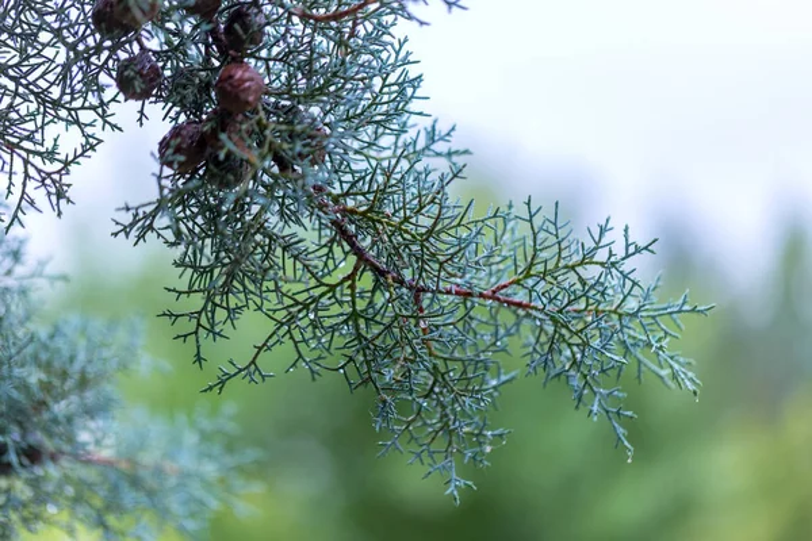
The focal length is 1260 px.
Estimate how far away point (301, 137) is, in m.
0.580
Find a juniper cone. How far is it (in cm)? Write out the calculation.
Location: (238, 88)
Edge pixels: (229, 110), (249, 66)
Apparent span = sqrt((249 - 229)^2 + (110 - 66)^2) = 48 px
Actual span: about 2.1 cm
Depth = focal length * actual span / apparent span = 1260 * 2.1 / 48 = 55.1 cm
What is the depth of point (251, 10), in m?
0.588
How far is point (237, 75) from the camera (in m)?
0.555
